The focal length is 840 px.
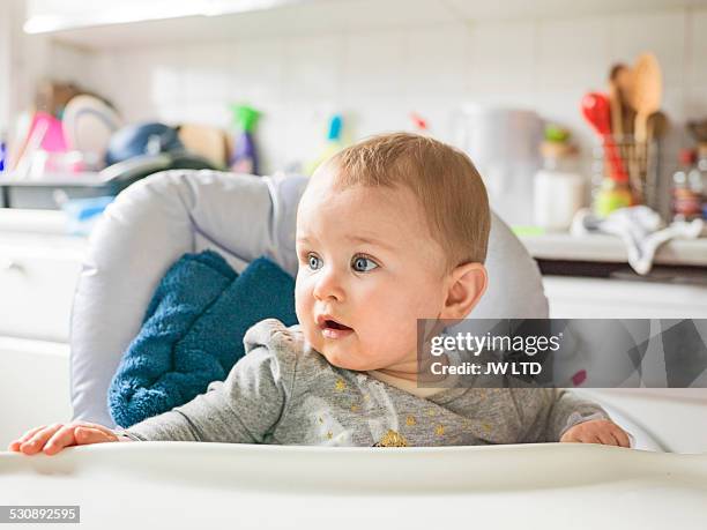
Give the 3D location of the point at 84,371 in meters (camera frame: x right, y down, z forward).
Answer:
(-0.31, 0.12, 0.97)

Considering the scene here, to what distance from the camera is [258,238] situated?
1.06 metres

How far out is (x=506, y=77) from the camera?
2195 mm

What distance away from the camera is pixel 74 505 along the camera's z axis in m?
0.50

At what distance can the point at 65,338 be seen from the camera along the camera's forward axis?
5.60ft

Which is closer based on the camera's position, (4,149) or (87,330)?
(87,330)

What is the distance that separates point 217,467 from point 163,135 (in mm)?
1955

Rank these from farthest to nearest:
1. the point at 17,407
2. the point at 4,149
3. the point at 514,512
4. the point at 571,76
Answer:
the point at 4,149 > the point at 571,76 > the point at 17,407 > the point at 514,512

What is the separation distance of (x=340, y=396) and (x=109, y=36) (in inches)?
84.4

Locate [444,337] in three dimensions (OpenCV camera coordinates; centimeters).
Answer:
(9, 7, 81)

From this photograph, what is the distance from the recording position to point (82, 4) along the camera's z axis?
2.42 m

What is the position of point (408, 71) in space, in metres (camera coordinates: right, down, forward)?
(0.15, -0.53, 2.31)

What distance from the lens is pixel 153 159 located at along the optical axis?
202 cm

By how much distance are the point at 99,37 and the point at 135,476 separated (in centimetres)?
235

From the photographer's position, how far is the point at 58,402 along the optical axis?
5.42 feet

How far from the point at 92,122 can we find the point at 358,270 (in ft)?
6.59

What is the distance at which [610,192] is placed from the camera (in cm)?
193

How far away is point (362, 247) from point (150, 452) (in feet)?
0.84

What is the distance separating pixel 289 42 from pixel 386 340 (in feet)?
6.22

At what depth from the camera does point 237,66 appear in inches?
101

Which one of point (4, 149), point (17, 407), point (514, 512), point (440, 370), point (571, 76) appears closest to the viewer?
point (514, 512)

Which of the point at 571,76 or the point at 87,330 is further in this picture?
the point at 571,76

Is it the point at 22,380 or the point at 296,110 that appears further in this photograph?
the point at 296,110
